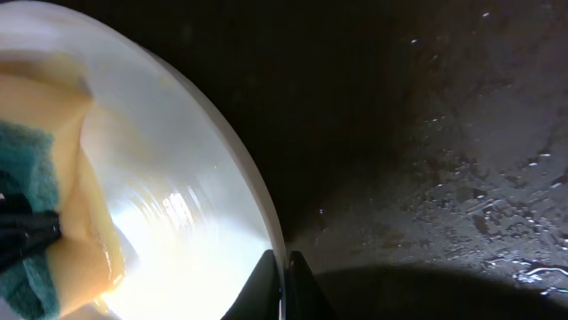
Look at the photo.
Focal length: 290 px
How far should I advance the hand so its fingertips are level with the sponge near (28, 179)? -> 4.4 centimeters from the fingertips.
Gripper needs to face the sponge near (28, 179). What's the shift across and up/down? -> Shift it 11.8 centimeters to the left and 0.7 centimeters up.
